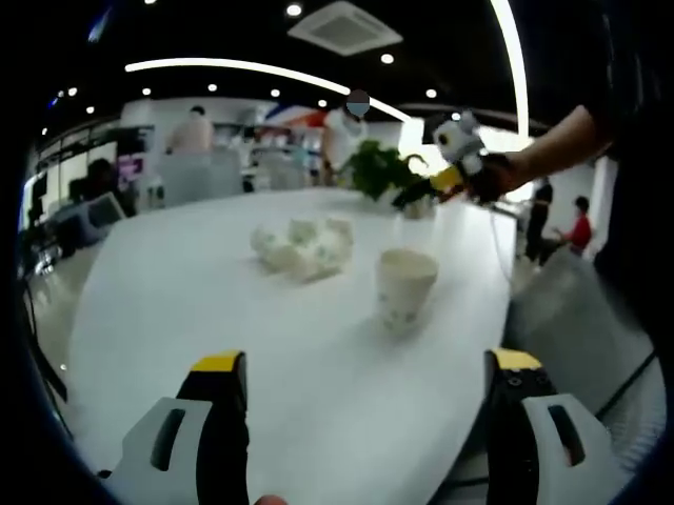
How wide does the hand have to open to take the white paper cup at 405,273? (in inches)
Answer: To grasp the white paper cup at 405,273, the gripper must open about 2.4 inches.
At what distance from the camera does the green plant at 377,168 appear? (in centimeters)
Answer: Along the camera's viewing axis, the green plant at 377,168 is 80.6 centimeters out.
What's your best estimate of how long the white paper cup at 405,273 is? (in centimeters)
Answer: The overall length of the white paper cup at 405,273 works out to 10.0 centimeters.
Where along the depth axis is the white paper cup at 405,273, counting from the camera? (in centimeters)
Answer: From where the picture was taken, the white paper cup at 405,273 is about 23.4 centimeters away.
